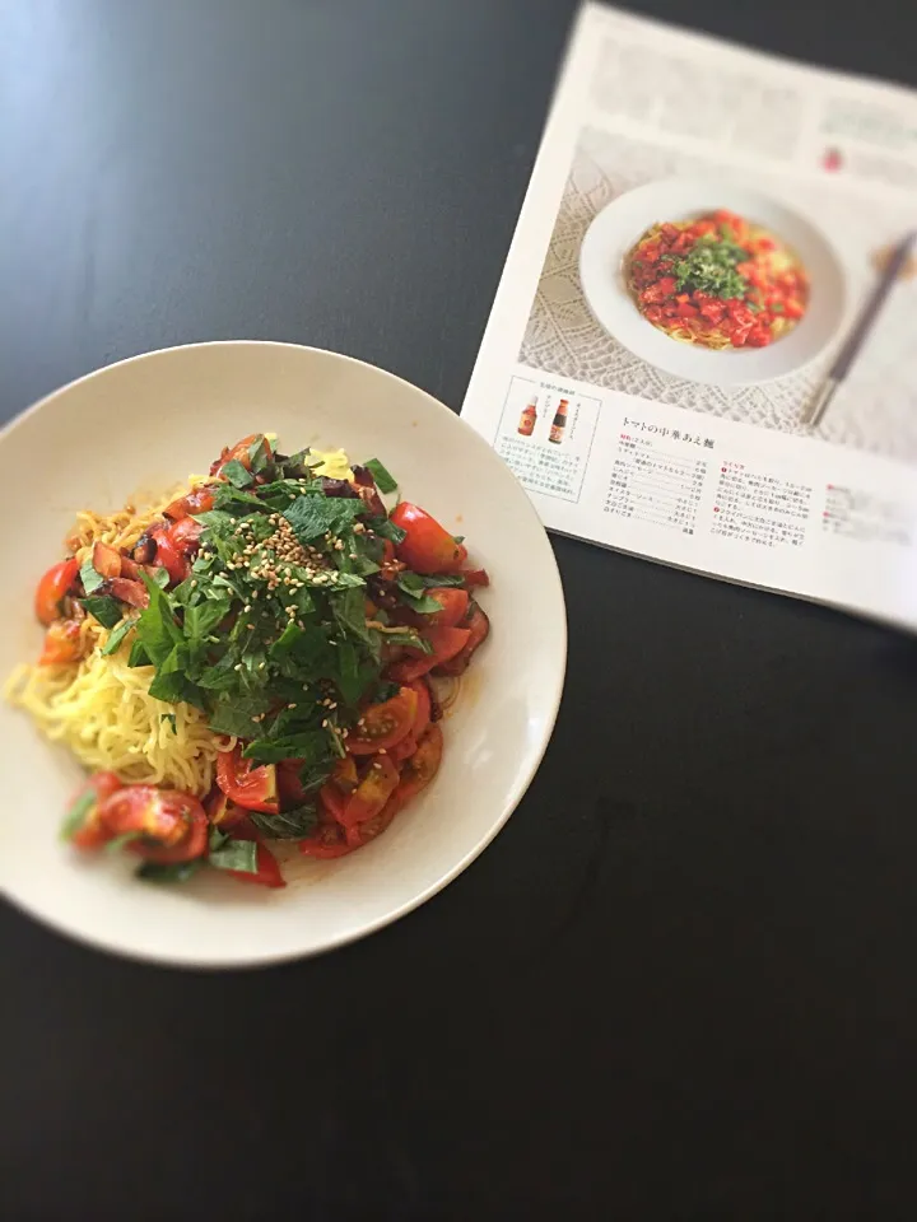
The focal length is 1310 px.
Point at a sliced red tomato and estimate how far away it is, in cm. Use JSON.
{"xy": [157, 822], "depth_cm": 52.7}
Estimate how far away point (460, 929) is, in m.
0.570
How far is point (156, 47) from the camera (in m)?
0.722
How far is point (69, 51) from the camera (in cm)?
71.7
